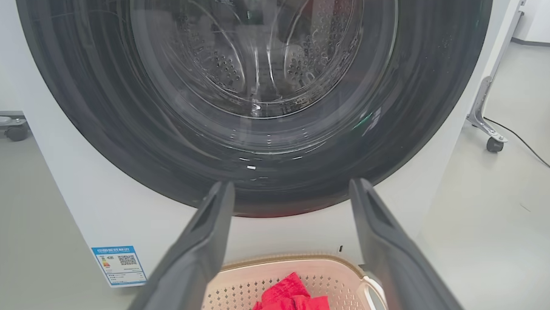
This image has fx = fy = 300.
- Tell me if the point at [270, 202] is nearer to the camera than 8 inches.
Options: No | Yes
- No
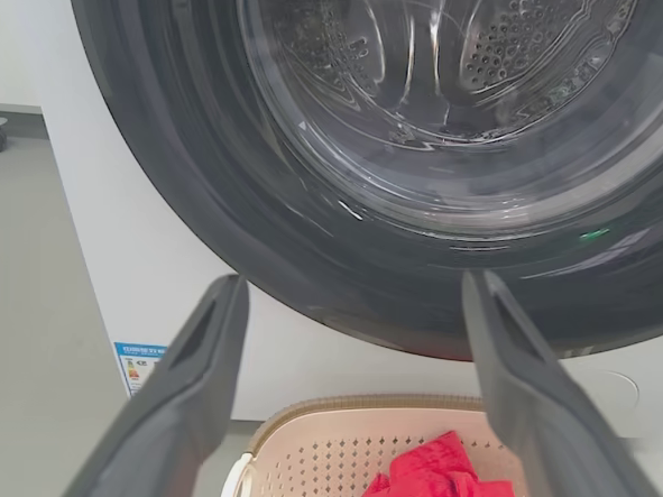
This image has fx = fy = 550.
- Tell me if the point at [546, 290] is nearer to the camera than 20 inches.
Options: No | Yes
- Yes
